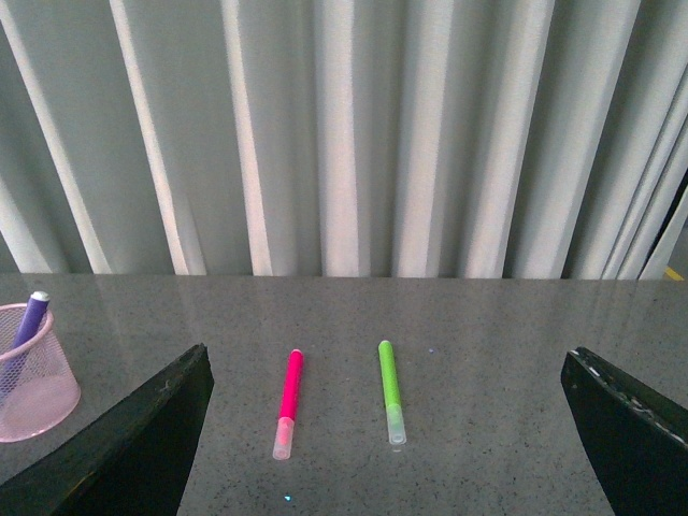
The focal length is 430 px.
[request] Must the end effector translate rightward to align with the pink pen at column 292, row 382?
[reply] no
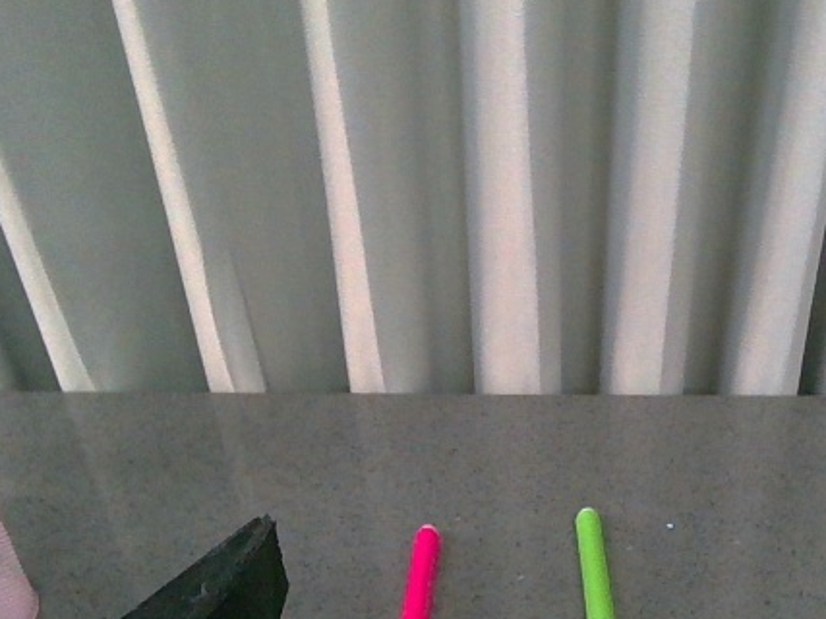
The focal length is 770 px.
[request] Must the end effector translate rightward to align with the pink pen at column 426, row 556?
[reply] no
